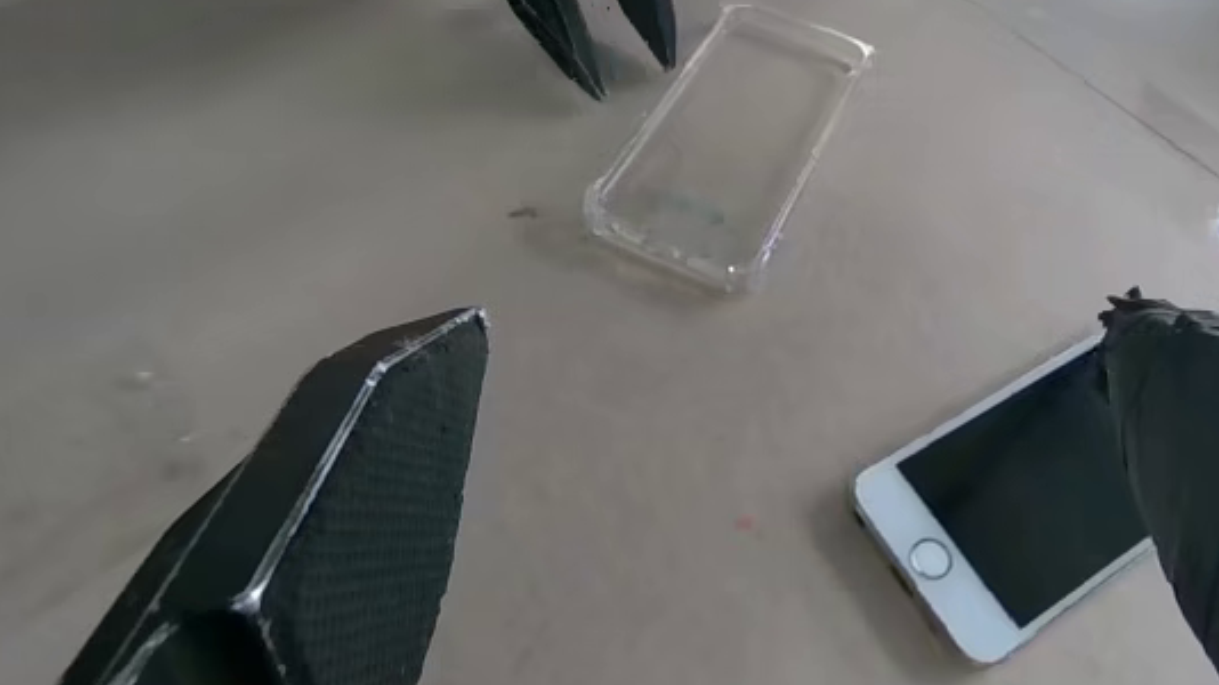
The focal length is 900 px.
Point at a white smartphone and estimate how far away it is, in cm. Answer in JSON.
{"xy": [1000, 514], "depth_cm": 23.1}
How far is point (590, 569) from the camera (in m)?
0.222
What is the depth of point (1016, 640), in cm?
21.4
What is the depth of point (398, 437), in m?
0.078
